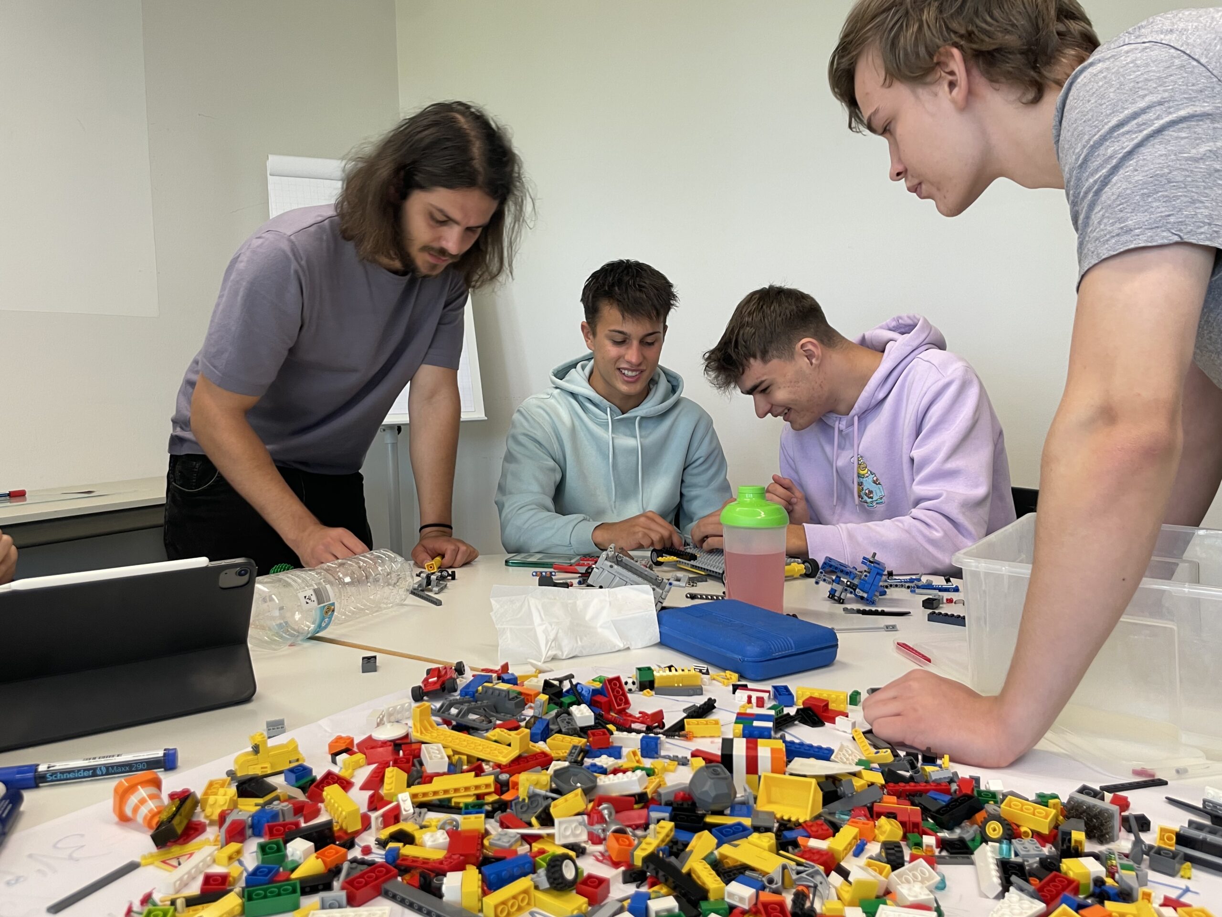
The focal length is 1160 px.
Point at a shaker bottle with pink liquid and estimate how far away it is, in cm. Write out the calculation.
Position in the image: (755, 549)
Edges: (749, 487), (760, 607)
Span in the image = √((760 − 749)² + (607 − 487)²) = 121 px
Physical span ≈ 16.4 cm
Depth = focal length × physical span ÷ span in the image = 1160 × 16.4 ÷ 121 = 157.2 cm
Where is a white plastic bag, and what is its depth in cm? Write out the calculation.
Position in the image: (571, 621)
Edges: (492, 623), (657, 618)
Span in the image = √((657 − 492)² + (623 − 618)²) = 165 px
Physical span ≈ 20.9 cm
Depth = focal length × physical span ÷ span in the image = 1160 × 20.9 ÷ 165 = 146.9 cm
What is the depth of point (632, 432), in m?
2.55
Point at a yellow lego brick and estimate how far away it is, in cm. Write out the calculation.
Position in the image: (456, 739)
Edges: (412, 719), (512, 760)
Span in the image = √((512 − 412)² + (760 − 719)²) = 108 px
Physical span ≈ 10.8 cm
Depth = focal length × physical span ÷ span in the image = 1160 × 10.8 ÷ 108 = 116.0 cm
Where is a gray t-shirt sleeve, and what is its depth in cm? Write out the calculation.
Position in the image: (254, 315)
Edges: (232, 391), (279, 232)
Span in the image = √((279 − 232)² + (391 − 232)²) = 166 px
Physical span ≈ 26.5 cm
Depth = focal length × physical span ÷ span in the image = 1160 × 26.5 ÷ 166 = 185.2 cm
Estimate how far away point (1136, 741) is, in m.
1.14
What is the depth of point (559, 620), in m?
1.48
